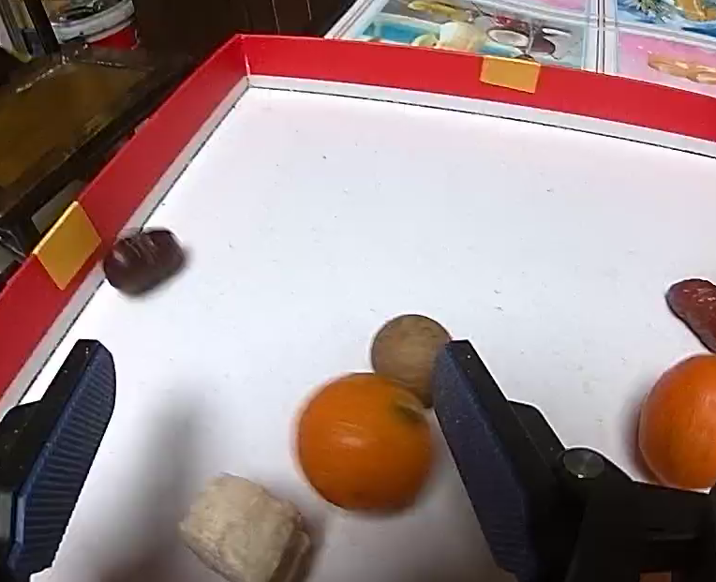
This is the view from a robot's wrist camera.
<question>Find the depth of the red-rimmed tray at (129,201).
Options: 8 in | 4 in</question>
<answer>8 in</answer>
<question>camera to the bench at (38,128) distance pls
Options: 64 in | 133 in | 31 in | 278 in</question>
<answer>31 in</answer>
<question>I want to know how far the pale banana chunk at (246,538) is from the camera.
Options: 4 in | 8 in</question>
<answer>4 in</answer>
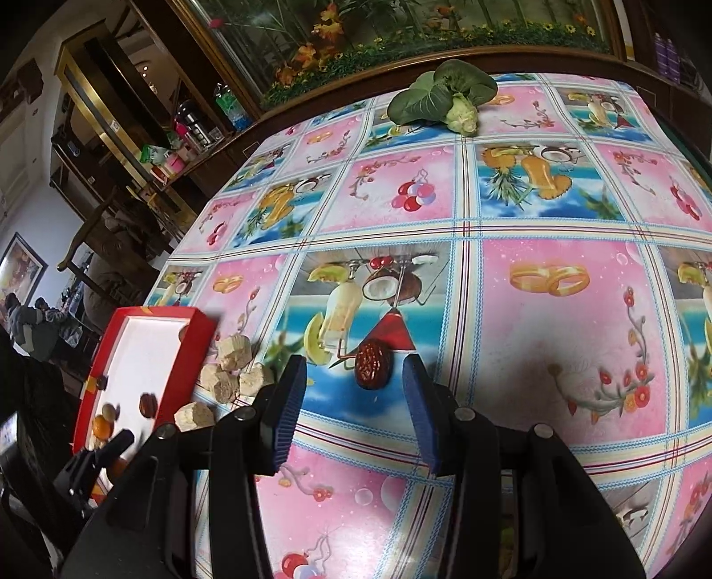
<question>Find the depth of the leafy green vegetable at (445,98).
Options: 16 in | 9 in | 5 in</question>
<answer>9 in</answer>
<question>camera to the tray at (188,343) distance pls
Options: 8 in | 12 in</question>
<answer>8 in</answer>
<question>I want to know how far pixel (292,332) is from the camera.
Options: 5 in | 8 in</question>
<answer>8 in</answer>
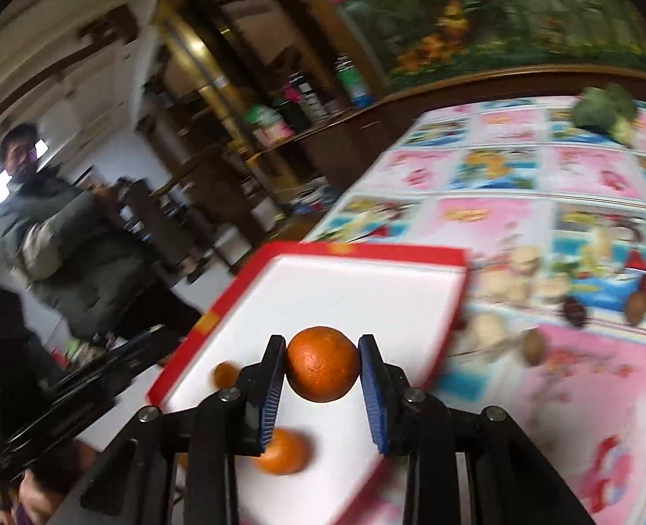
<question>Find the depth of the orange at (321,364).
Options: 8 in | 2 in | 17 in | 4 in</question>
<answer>4 in</answer>
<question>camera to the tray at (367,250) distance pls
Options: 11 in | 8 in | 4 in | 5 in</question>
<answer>11 in</answer>
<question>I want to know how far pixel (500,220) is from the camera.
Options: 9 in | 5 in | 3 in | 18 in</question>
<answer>9 in</answer>
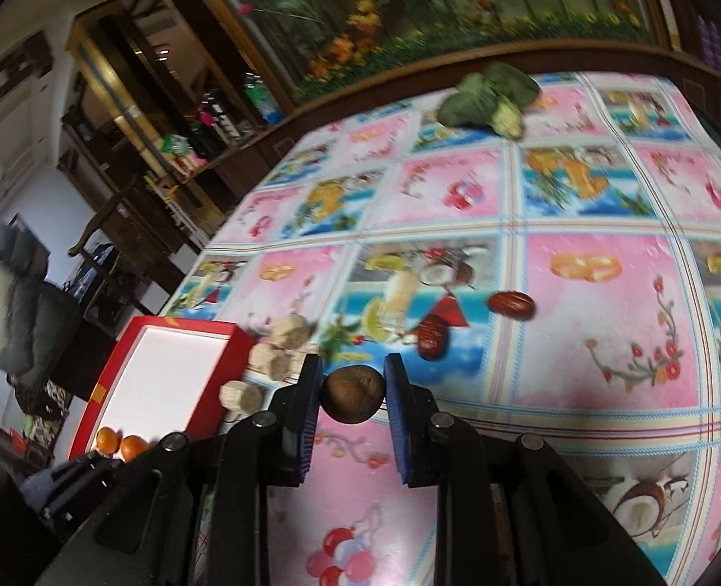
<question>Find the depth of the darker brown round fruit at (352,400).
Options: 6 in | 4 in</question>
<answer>4 in</answer>
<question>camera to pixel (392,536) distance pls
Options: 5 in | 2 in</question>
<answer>5 in</answer>
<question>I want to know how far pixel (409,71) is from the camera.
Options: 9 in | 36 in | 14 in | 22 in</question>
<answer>36 in</answer>
